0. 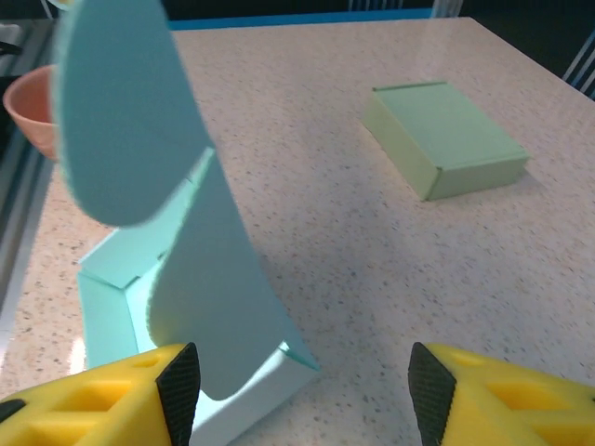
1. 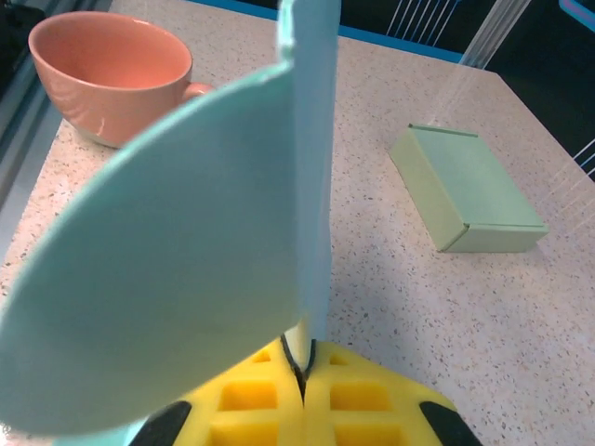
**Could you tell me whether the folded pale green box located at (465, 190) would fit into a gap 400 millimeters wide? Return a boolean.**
True

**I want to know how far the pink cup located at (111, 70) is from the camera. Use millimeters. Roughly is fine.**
Approx. 336 millimeters

